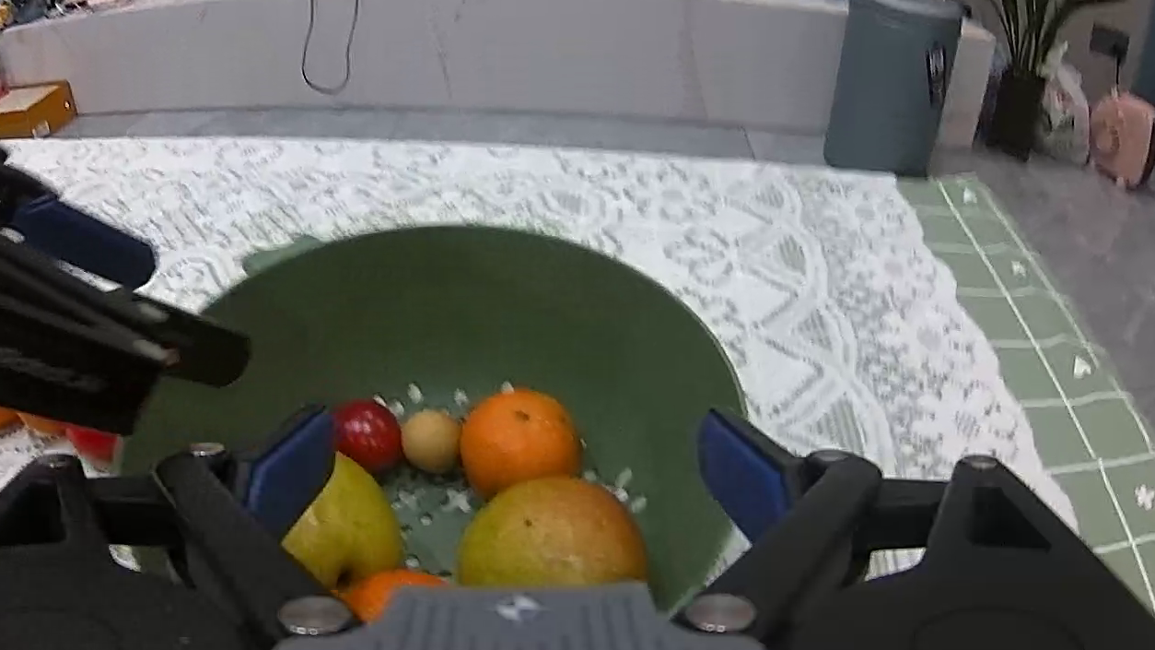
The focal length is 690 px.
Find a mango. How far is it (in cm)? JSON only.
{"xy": [551, 533], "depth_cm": 18.3}
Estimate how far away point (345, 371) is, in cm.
28.9
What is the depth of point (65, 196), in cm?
48.8
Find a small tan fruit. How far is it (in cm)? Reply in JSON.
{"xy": [431, 441], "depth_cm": 26.3}
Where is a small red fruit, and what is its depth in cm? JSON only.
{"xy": [367, 434], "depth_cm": 26.4}
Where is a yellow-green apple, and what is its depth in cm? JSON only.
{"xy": [346, 531], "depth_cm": 19.4}
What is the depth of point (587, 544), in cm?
17.9
